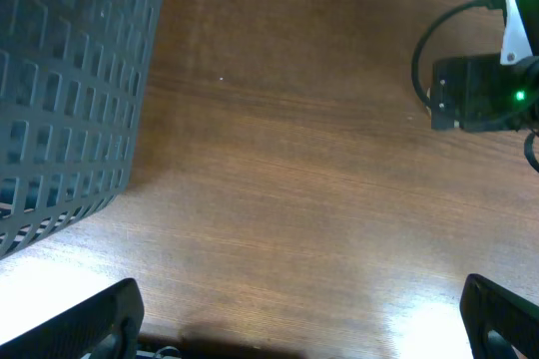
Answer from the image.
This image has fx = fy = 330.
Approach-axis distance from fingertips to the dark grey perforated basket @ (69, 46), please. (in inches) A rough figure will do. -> Something like 7 inches.
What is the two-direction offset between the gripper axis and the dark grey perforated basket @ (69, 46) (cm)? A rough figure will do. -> Move 17 centimetres left and 6 centimetres up.
